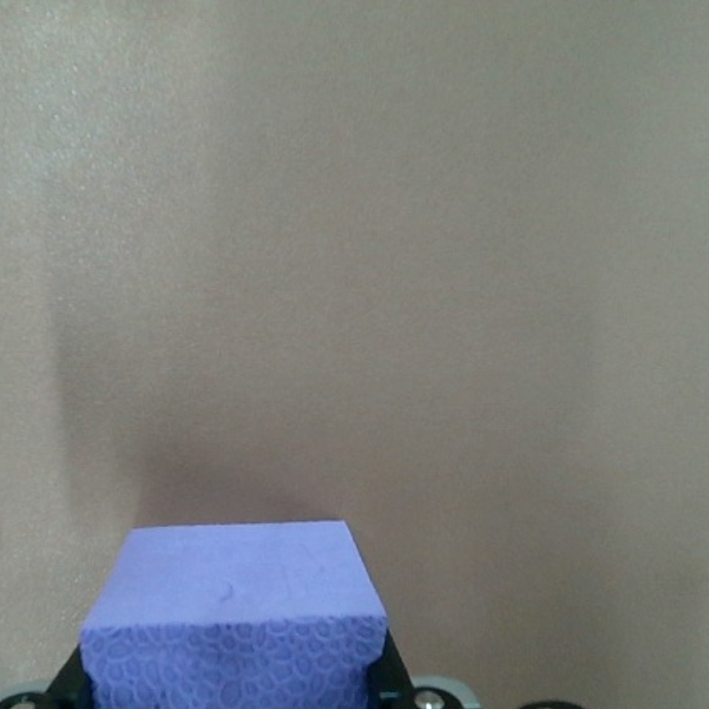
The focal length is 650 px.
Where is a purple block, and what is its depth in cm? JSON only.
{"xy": [233, 639], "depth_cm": 11.9}
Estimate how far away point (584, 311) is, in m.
0.180
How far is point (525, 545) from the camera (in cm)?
18.9
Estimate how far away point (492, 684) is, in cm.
19.4
